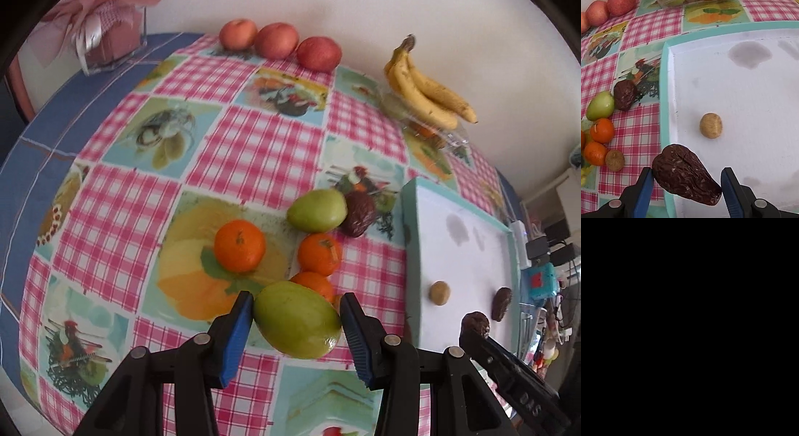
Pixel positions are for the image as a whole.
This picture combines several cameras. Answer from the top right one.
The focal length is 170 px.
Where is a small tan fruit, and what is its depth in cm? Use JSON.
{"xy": [711, 125], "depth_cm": 16.7}
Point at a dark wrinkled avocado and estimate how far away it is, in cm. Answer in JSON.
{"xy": [685, 182], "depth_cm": 10.3}
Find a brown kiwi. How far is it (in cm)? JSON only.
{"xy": [614, 160], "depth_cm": 19.0}
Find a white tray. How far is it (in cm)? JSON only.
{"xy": [668, 115], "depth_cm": 18.9}
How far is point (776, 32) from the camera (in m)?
0.193
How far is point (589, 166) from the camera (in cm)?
22.3
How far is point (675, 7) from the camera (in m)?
0.294
